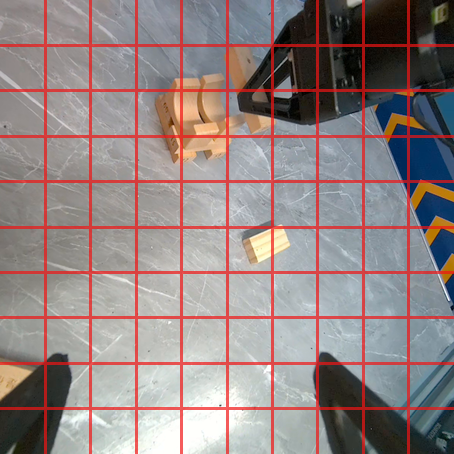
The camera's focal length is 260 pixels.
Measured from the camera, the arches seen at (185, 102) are 27 cm away.
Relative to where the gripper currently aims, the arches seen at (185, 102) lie 0 cm to the left and 7 cm up.
